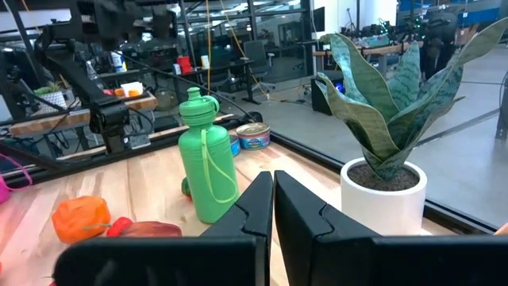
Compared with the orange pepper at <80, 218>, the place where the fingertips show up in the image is higher.
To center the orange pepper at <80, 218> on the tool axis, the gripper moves 10.2 inches to the left and 6.9 inches down.
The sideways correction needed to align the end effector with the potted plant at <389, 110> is 5.0 inches to the right.
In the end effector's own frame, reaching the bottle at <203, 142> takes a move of 3.0 inches to the left, 2.5 inches down and 8.6 inches forward.
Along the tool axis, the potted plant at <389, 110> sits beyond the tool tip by 6.2 inches.
